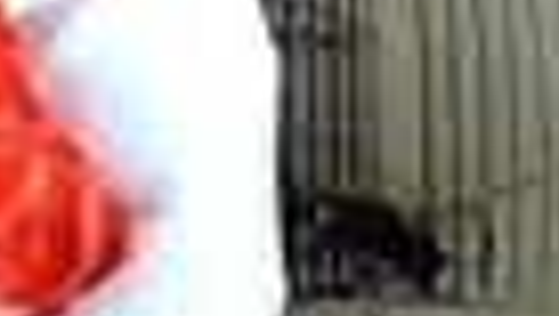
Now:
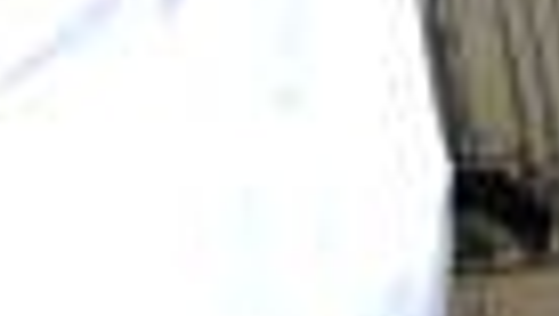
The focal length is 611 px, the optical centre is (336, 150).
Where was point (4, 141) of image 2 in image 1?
out of view
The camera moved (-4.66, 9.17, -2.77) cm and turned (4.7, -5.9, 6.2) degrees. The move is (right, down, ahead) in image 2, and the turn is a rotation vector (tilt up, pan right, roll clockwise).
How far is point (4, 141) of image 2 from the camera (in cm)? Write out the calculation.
In image 1: out of view, so can't triangulate
Depth by eye ≈ 25.5 cm
